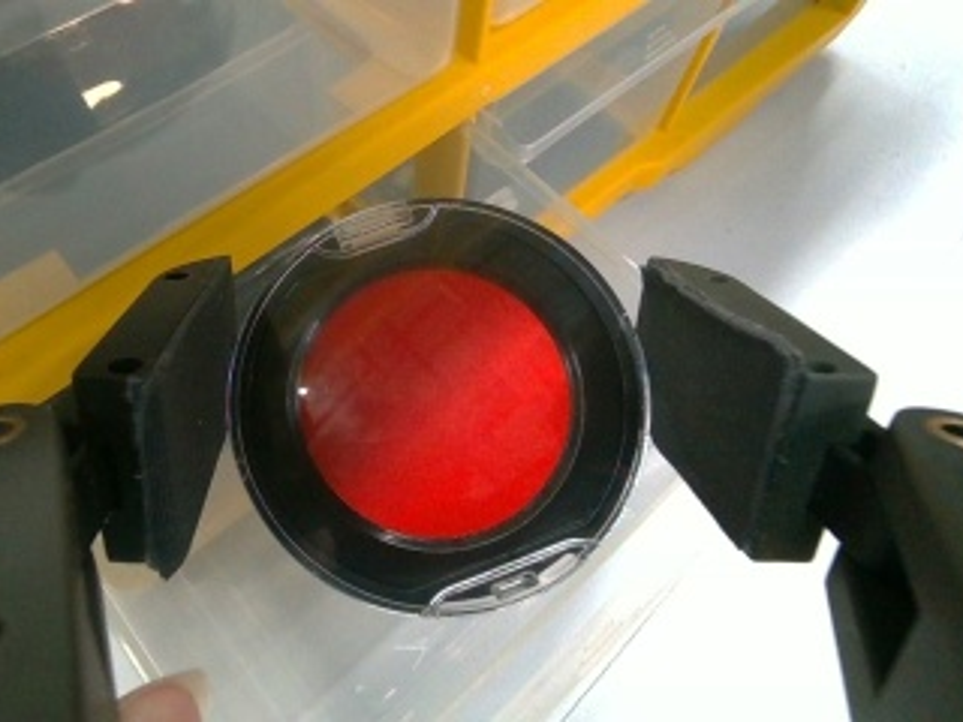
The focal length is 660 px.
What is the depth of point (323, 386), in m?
0.089
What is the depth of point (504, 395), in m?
0.089
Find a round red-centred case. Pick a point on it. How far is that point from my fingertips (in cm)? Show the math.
Where the fingertips would meet: pixel (423, 333), depth: about 10.8 cm
Round red-centred case: pixel (437, 407), depth: about 8.9 cm
Forward = object depth - fingertip depth = 8.9 - 10.8 = -1.9 cm
Right of the fingertips: about 0.1 cm
Down from the fingertips: about 1.1 cm
Total distance = sqrt(forward^2 + right^2 + down^2) = sqrt((-1.9)^2 + 0.1^2 + 1.1^2) = 2.2 cm
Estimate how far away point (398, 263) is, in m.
0.092
